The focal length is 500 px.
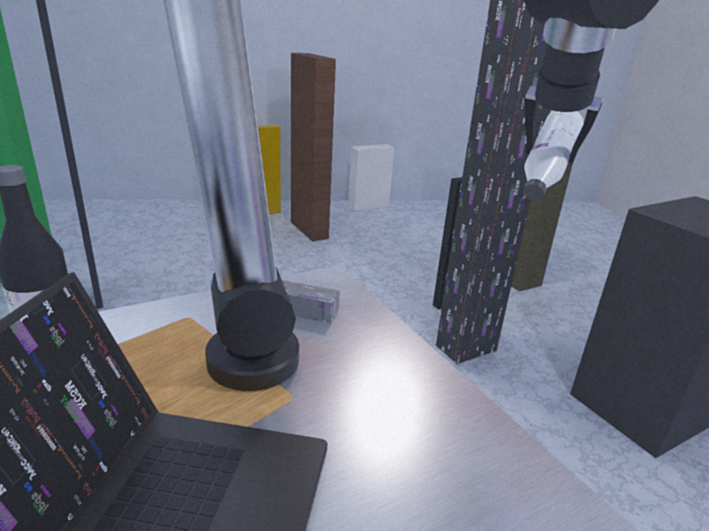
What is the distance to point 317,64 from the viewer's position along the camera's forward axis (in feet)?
9.002

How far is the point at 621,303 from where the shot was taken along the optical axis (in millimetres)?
1745

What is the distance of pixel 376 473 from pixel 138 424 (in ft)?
0.976

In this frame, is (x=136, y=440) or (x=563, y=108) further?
(x=563, y=108)

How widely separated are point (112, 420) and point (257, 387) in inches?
7.67

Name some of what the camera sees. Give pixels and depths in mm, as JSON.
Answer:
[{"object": "bottle", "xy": [551, 152], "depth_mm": 742}]

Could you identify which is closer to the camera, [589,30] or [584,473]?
[589,30]

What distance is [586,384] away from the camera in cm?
193.4

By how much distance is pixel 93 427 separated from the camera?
55.7 centimetres

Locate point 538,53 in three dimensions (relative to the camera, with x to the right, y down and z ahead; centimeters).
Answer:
(60.2, -69.4, 164.8)

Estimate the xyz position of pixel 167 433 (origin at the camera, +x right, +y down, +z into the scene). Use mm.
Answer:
(-232, 209, 626)

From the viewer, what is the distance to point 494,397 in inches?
77.61

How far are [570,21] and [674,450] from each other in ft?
5.734

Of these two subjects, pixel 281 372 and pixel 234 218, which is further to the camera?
pixel 281 372

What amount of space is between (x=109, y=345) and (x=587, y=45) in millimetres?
676

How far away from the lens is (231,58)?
55.0cm

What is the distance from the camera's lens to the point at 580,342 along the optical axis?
235.2cm

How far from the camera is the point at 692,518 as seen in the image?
5.020 ft
